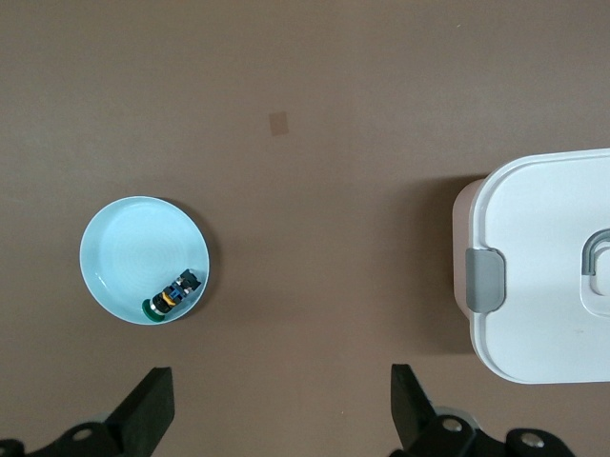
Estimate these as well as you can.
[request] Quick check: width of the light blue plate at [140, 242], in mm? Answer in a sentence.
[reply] The true width of the light blue plate at [140, 242] is 186 millimeters.
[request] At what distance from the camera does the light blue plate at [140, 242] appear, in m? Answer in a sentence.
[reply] The light blue plate at [140, 242] sits 0.534 meters from the camera.
